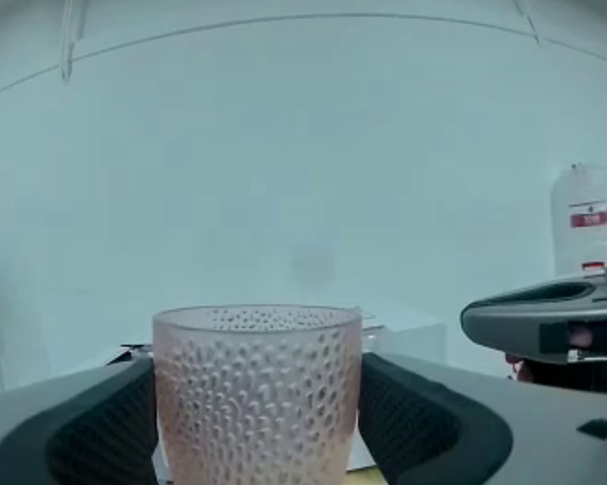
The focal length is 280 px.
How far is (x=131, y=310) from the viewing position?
0.985m

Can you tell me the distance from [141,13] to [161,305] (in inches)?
56.65

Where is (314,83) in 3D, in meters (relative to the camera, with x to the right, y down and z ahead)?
(0.064, -0.671, 1.086)

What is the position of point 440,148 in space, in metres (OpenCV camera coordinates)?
(0.606, -0.400, 1.152)

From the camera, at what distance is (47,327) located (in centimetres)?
92.8

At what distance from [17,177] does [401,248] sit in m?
1.811

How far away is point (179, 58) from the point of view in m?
1.013

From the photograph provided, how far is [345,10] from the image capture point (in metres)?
1.103

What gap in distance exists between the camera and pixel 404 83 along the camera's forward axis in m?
1.134

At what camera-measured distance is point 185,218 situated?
101.7cm

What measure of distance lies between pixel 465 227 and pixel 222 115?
1.138 meters

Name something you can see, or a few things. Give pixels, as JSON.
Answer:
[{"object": "pink dimpled cup", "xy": [257, 434]}]

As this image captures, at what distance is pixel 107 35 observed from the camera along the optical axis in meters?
0.966

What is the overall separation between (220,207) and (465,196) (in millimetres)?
1046

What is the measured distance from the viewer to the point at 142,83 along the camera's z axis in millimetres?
992
